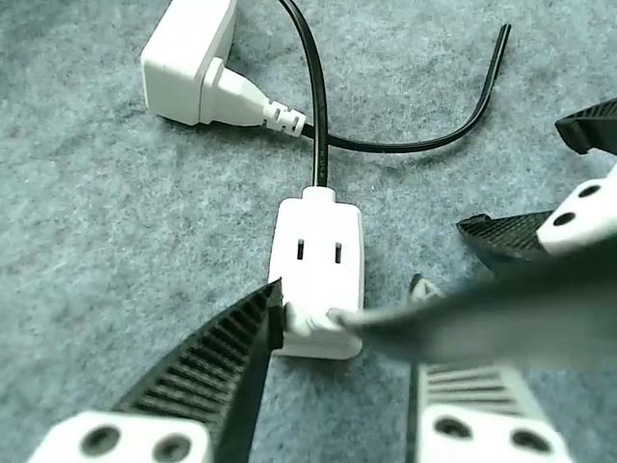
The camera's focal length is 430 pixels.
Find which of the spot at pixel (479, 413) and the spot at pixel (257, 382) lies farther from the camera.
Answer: the spot at pixel (257, 382)
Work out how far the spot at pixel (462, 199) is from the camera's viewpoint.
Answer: 205 mm
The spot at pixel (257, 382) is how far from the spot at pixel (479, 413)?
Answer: 53 mm
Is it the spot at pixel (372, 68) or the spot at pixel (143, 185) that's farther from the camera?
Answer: the spot at pixel (372, 68)
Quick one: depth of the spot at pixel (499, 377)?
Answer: 90 mm
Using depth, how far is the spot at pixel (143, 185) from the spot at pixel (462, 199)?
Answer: 147 mm
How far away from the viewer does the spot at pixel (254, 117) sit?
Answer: 199 mm
